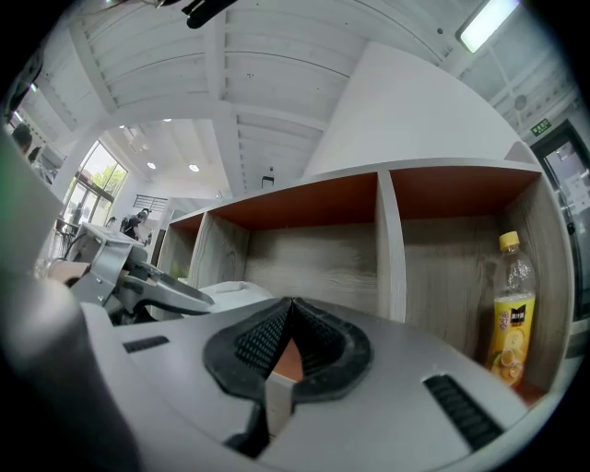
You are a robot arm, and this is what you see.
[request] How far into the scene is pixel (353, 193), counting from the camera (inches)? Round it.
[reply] 6 inches
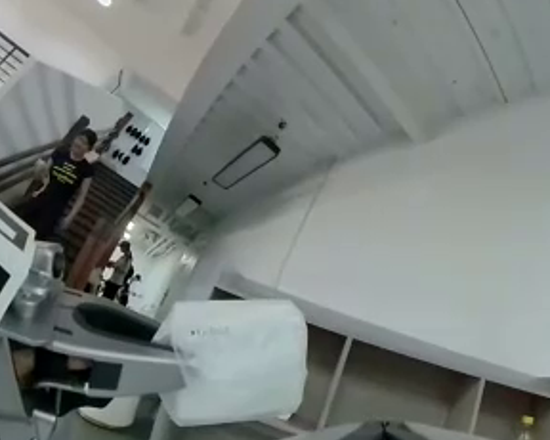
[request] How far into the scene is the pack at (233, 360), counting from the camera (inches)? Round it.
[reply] 7 inches
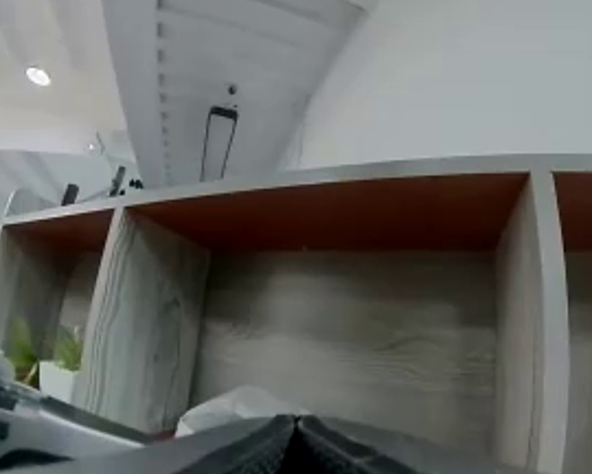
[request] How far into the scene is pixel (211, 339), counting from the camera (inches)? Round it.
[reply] 14 inches
